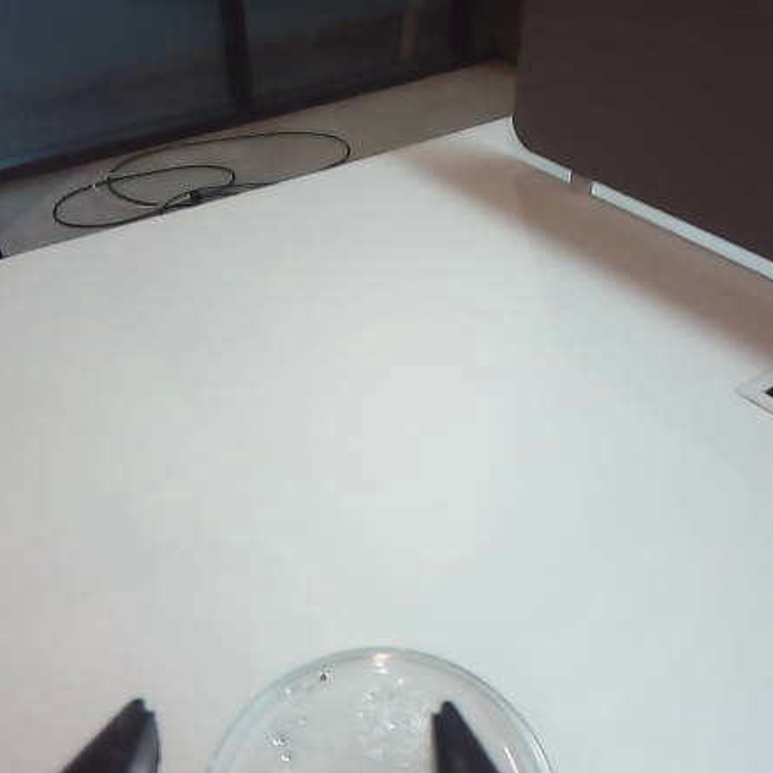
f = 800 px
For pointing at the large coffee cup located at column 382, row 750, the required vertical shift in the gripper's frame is down.
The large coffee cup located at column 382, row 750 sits 135 millimetres from the gripper's fingertips.
